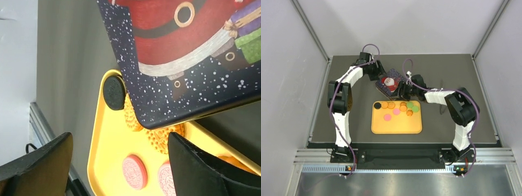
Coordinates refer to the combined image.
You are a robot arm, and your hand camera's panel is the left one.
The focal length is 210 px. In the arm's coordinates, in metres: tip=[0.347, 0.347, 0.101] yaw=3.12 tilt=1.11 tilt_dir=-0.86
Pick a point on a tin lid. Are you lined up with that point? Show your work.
Tin lid: pixel (196, 40)
Where the gripper would land if lowered vertically: (149, 131)
Offset right in the image ≈ 0.047 m
Offset up in the image ≈ 0.061 m
Image right, in the arm's axes = (cos(yaw), sin(yaw)) = (cos(3.12), sin(3.12)) = (-1.000, 0.022)
Image up, in the arm's axes = (-sin(yaw), cos(yaw)) = (-0.022, -1.000)
Move = offset right × image right + offset up × image up = 0.047 × (-1.000, 0.022) + 0.061 × (-0.022, -1.000) = (-0.048, -0.060) m
Goal = tip + move = (0.347, 0.347) + (-0.048, -0.060) = (0.299, 0.287) m
Distance to move = √((-0.048)² + (-0.060)²) = 0.077 m
Lined up (within 0.02 m)? 0.077 ≥ 0.02, so no
